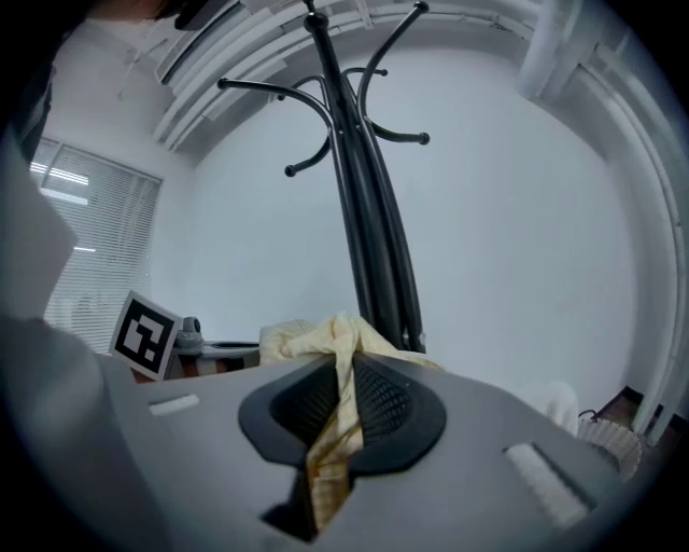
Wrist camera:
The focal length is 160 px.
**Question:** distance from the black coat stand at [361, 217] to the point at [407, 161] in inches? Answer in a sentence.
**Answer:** The Euclidean distance from the black coat stand at [361, 217] to the point at [407, 161] measures 23.4 inches.

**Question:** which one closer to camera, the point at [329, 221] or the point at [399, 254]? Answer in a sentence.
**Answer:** In the comparison between the point at [329, 221] and the point at [399, 254], the closer to the camera is the point at [399, 254].

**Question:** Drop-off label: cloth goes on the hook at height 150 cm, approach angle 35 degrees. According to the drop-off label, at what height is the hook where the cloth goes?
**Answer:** The label puts the hook at a height of 150 cm.

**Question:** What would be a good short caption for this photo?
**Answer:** Coat stand against an office wall

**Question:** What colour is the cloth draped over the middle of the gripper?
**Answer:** The cloth is pale yellow.

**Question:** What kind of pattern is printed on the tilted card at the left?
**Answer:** A black-and-white square marker pattern

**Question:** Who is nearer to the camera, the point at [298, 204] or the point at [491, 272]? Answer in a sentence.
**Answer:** Comparing the point at [298, 204] and the point at [491, 272], the smaller distance from the camera belongs to the point at [491, 272].

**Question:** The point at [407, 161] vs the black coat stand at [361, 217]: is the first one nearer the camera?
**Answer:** no

